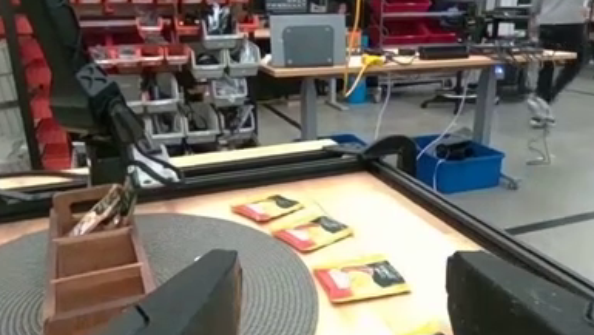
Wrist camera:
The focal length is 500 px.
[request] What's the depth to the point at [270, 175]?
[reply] 715 mm
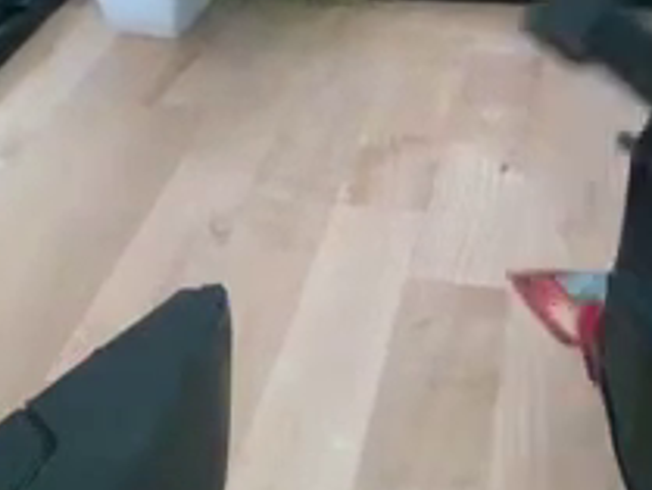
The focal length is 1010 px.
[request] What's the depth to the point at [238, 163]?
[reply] 552 mm
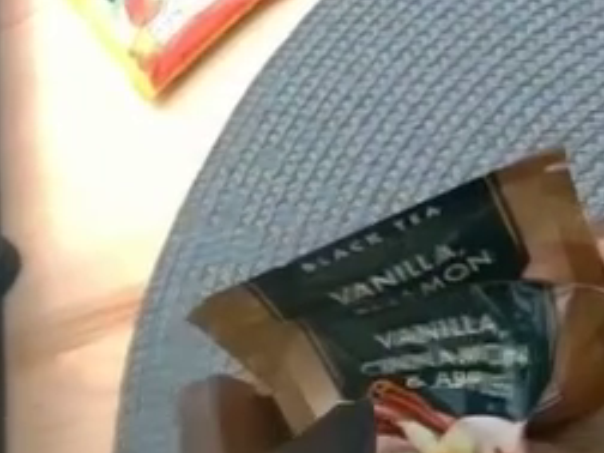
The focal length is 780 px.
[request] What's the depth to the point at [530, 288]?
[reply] 140 mm
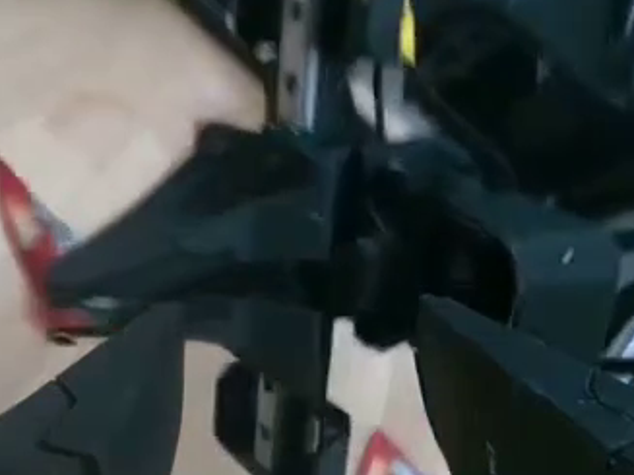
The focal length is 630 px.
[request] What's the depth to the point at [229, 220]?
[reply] 166 mm
